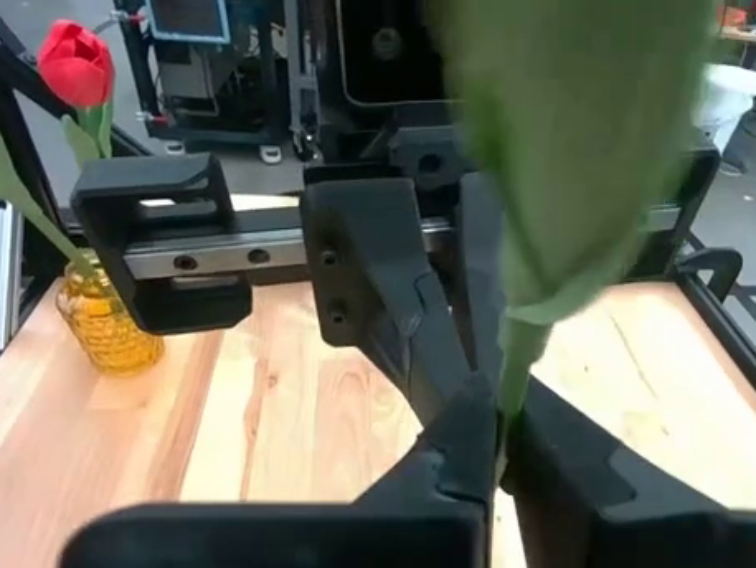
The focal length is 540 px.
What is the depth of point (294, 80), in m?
2.63
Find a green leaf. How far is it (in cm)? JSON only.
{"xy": [83, 147], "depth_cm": 30.3}
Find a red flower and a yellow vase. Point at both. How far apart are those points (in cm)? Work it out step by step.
Red flower: pixel (76, 66), depth ≈ 25.6 cm
Yellow vase: pixel (124, 349), depth ≈ 45.8 cm
Offset in the image plane ≈ 18.6 cm
Depth offset = 45.8 - 25.6 = 20.2 cm
Distance = √(offset in the image plane² + depth offset²) = √(18.6² + 20.2²) = 27.5 cm
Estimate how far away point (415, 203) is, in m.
0.14
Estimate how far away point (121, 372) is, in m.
0.47
